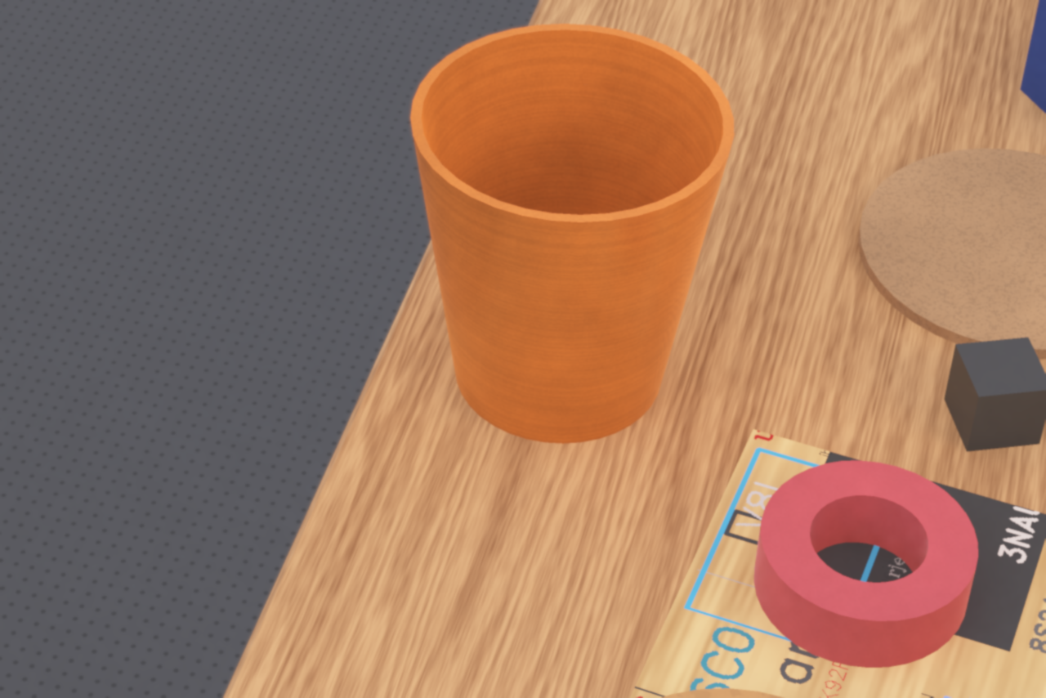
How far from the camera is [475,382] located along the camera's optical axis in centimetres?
69.8

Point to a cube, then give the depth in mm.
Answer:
[997, 394], 691 mm

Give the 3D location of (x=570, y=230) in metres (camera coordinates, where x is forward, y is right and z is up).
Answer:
(0.631, 0.012, 0.031)

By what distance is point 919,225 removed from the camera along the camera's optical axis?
774mm

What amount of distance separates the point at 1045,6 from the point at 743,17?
0.365 ft

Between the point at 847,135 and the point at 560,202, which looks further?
the point at 847,135

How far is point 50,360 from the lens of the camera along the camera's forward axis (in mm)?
2058

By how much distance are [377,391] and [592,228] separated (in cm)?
11.4

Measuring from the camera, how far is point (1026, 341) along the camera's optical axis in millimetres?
708

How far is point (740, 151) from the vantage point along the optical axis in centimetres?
80.6

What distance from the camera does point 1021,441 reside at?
0.706 m

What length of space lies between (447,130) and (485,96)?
0.056ft

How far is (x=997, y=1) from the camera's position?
875mm

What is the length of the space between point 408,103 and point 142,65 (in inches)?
10.51

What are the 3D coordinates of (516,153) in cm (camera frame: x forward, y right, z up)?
(71.0, -0.2, 5.8)

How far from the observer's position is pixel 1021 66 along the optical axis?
0.846m

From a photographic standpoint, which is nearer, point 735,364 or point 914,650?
point 914,650

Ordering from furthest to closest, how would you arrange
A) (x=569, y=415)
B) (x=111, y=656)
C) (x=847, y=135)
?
(x=111, y=656) → (x=847, y=135) → (x=569, y=415)
